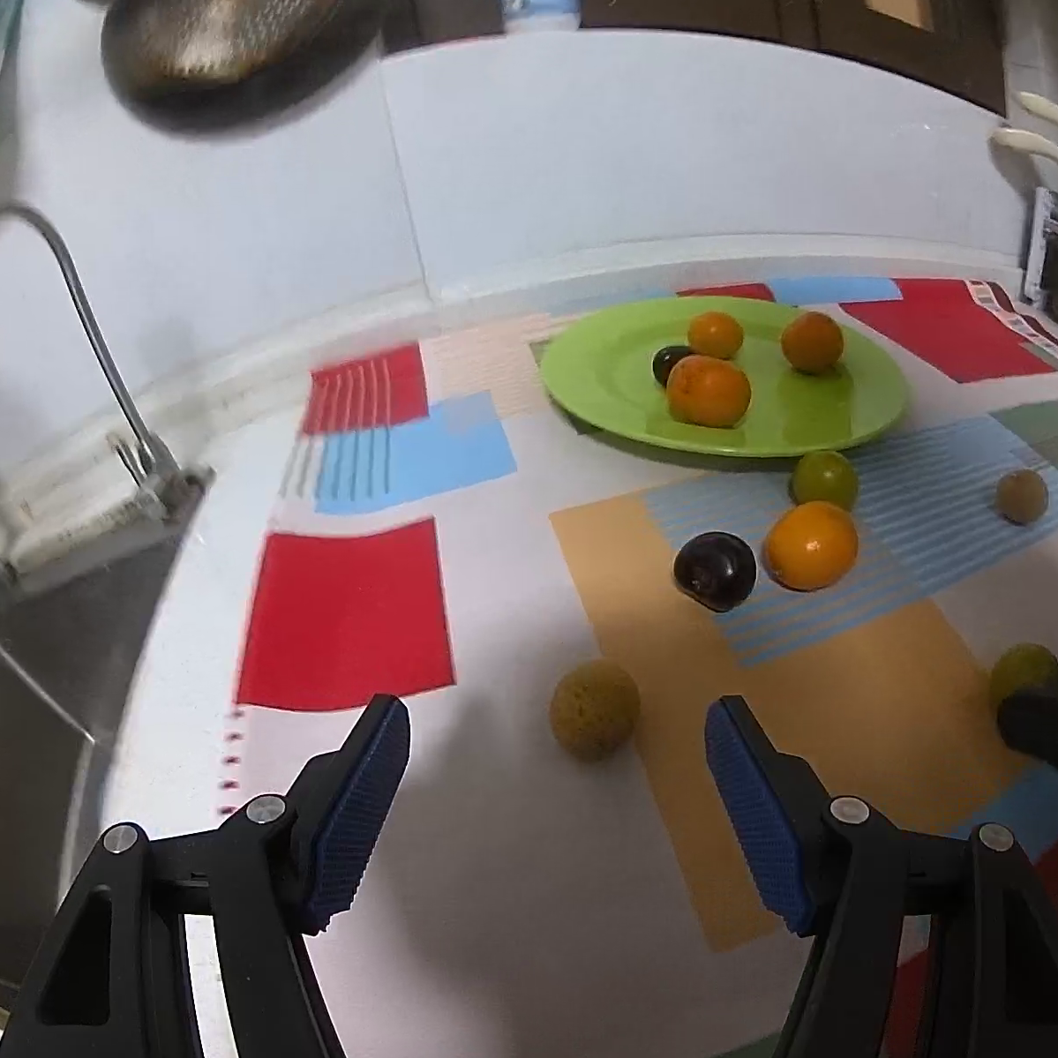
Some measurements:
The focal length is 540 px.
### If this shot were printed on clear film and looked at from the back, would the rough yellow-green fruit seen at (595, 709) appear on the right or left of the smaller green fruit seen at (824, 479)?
Right

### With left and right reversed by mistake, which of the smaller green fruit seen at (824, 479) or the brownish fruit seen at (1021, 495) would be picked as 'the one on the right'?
The smaller green fruit

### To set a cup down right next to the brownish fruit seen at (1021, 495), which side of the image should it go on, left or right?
Right

